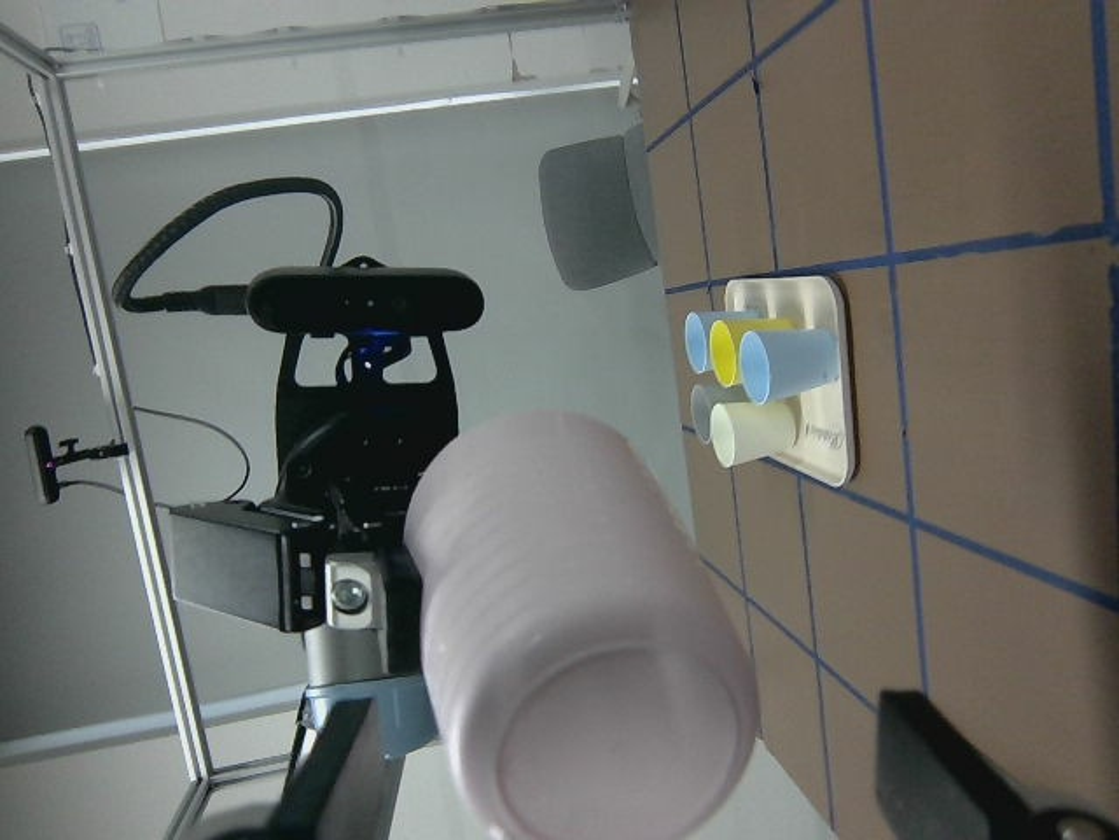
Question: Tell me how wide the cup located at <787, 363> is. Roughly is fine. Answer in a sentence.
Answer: The cup located at <787, 363> is roughly 7 cm across.

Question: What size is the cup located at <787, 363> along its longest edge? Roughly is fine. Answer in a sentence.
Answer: The object referred to as the cup located at <787, 363> is roughly 10 cm long.

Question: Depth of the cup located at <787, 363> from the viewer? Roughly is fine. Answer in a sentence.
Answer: The cup located at <787, 363> appears at a camera distance of 82 cm.

